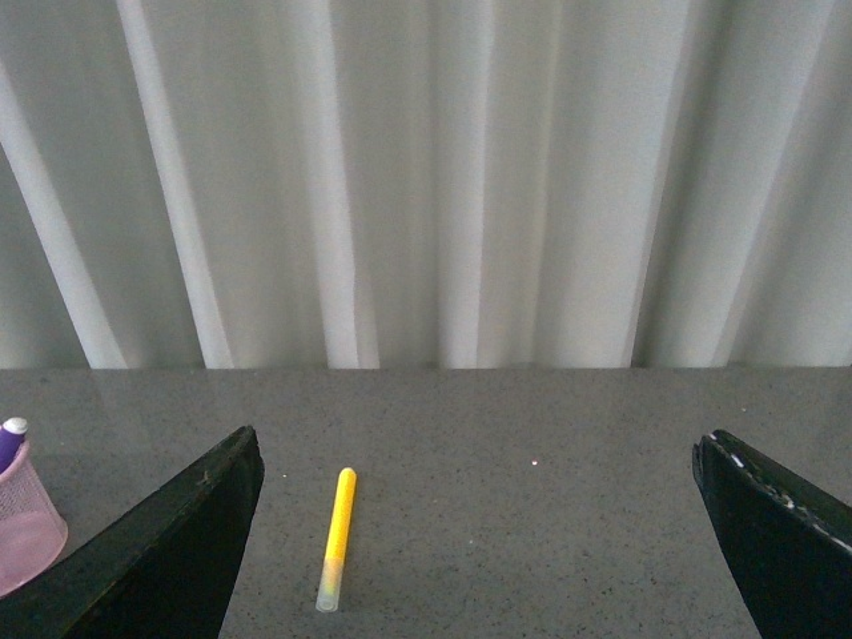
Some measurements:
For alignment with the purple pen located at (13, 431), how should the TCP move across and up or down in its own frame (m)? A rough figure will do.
left 0.32 meters; down 0.20 meters
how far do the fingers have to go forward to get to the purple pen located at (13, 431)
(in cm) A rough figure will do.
22 centimeters
